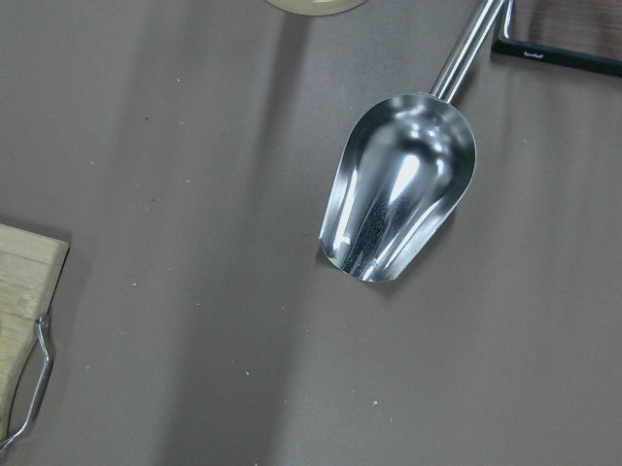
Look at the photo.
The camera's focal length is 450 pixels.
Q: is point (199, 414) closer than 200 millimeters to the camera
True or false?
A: false
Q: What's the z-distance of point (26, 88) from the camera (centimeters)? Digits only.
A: 39.9
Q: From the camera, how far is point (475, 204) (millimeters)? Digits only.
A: 369
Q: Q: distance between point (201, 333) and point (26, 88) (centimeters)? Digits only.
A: 26.9
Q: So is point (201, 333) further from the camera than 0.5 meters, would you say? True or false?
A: false
